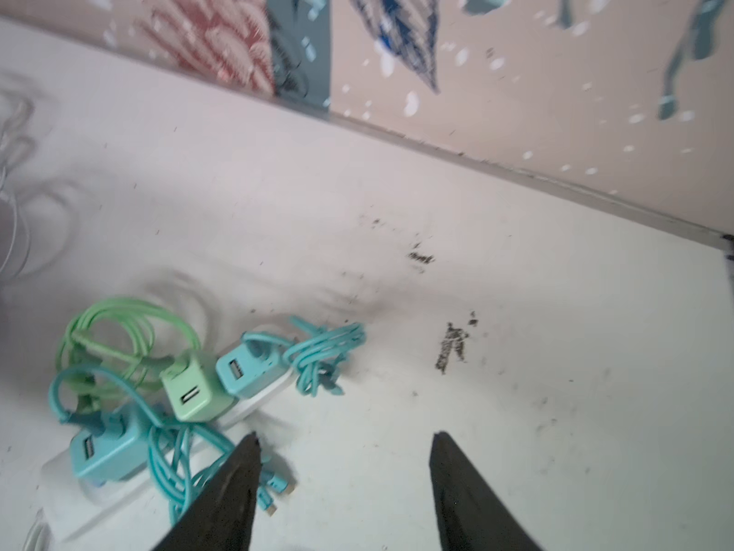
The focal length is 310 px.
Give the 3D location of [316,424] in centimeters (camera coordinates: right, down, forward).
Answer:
(-4.4, 11.8, 26.1)

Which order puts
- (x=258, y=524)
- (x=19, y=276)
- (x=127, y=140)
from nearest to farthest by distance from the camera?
(x=258, y=524)
(x=19, y=276)
(x=127, y=140)

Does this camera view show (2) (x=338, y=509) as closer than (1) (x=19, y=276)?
Yes

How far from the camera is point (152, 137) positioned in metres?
0.366

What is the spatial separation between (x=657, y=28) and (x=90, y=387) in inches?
21.58

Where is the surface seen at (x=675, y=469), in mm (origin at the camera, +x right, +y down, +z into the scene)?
(262, 154, 283)

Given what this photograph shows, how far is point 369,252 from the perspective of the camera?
0.336 m

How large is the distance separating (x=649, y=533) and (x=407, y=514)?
7.61 inches

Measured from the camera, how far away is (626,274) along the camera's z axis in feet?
1.188

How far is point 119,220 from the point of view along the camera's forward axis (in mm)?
317

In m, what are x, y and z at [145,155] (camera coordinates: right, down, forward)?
(-0.269, -0.135, 0.354)

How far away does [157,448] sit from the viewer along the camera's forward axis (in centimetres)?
18.6

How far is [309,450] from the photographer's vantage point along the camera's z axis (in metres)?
0.253

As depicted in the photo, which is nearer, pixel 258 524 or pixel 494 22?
pixel 258 524

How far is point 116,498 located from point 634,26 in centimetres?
55.8

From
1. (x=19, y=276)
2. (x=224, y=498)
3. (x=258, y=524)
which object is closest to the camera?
(x=224, y=498)

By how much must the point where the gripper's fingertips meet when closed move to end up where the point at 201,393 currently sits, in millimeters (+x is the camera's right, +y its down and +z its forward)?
(-101, 21, 97)

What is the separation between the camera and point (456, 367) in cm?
29.6

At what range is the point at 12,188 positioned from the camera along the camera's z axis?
1.036ft

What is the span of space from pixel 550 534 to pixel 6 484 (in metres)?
0.421

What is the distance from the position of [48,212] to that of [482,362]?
47.5 cm

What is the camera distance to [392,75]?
0.388m

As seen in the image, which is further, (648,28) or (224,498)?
(648,28)

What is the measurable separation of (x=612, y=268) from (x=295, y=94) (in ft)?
1.493

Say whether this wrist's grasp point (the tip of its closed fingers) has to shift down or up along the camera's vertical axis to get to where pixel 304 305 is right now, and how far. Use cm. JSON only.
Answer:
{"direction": "up", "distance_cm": 2.2}

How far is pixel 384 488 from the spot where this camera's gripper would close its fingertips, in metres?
0.189

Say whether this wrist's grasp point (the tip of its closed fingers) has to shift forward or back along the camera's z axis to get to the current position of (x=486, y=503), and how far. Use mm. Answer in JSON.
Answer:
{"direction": "back", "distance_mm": 26}
